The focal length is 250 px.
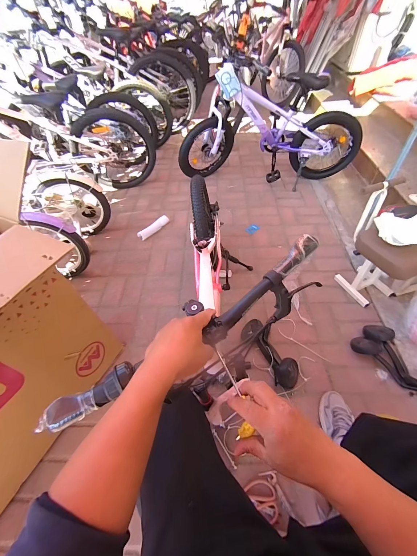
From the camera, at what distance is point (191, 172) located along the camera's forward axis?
1.761 metres

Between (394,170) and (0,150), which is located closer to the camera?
(0,150)

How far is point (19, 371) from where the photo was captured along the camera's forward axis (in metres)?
0.646

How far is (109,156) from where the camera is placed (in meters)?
1.564

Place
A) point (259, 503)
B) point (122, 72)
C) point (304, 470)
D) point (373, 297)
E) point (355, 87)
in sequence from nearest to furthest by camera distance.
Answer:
point (304, 470) → point (259, 503) → point (373, 297) → point (122, 72) → point (355, 87)

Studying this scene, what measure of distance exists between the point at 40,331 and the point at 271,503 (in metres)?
0.827

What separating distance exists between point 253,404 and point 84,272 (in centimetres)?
122.9

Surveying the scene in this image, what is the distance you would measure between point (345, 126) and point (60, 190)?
68.21 inches

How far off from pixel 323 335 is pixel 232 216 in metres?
0.880

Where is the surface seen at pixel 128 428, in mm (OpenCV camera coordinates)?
(-93, 175, 285)

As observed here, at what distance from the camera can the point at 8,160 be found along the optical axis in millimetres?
638

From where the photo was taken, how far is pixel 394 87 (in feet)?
5.981

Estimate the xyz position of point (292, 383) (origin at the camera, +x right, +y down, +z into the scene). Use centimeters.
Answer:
(31.6, 39.5, 92.1)

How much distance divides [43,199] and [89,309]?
30.99 inches

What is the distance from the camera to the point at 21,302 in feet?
1.990

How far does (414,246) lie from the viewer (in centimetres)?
93.9

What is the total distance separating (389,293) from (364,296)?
0.427ft

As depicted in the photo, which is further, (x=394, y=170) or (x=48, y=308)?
(x=394, y=170)

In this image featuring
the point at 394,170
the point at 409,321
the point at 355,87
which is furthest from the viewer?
the point at 355,87

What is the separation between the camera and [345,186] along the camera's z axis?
184.5 centimetres

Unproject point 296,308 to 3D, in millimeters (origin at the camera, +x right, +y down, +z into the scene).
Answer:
(409, 143, 1146)

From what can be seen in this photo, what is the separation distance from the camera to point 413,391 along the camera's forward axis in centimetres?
90.6

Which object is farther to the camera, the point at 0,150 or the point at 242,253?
the point at 242,253
